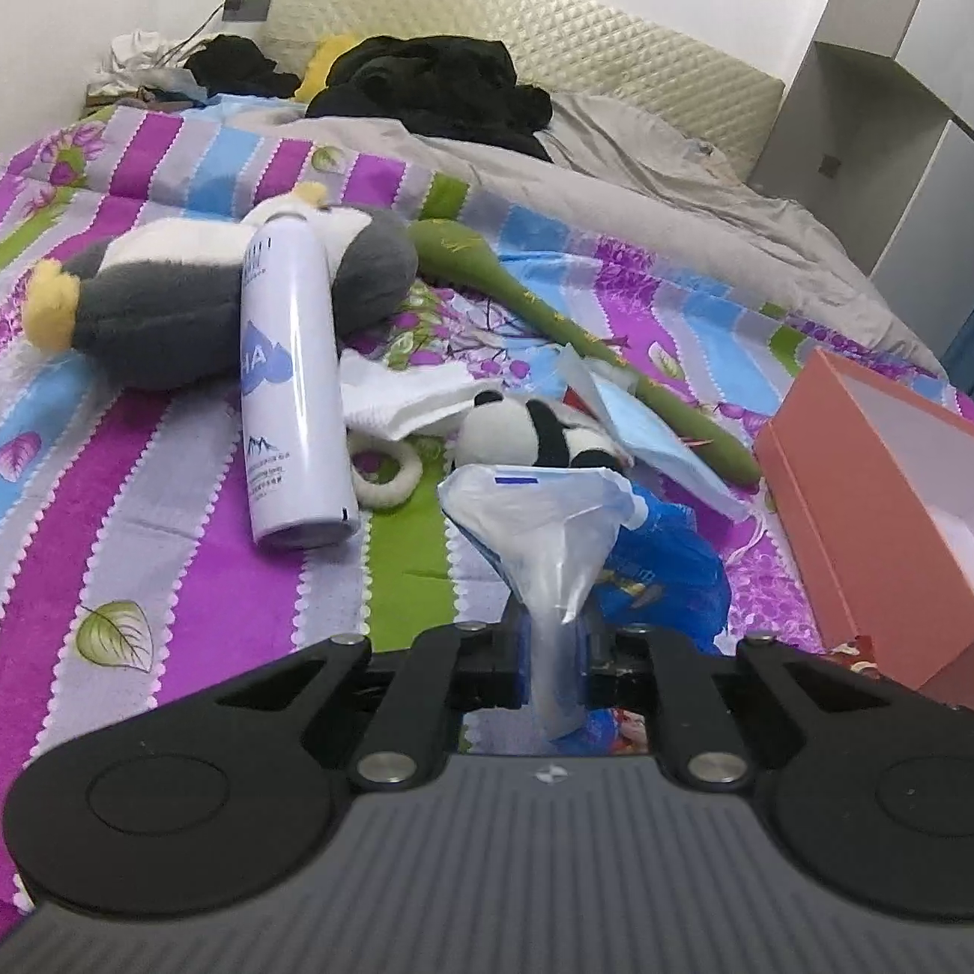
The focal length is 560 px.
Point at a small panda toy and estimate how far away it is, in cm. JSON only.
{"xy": [519, 431], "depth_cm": 34.5}
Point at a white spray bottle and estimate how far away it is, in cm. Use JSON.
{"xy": [294, 434], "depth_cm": 26.8}
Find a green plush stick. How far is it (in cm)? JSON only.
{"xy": [452, 252], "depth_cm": 54.8}
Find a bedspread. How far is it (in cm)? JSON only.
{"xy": [115, 587], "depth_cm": 21.6}
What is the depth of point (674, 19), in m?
1.482
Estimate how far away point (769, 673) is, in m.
0.080
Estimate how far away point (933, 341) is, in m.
2.052
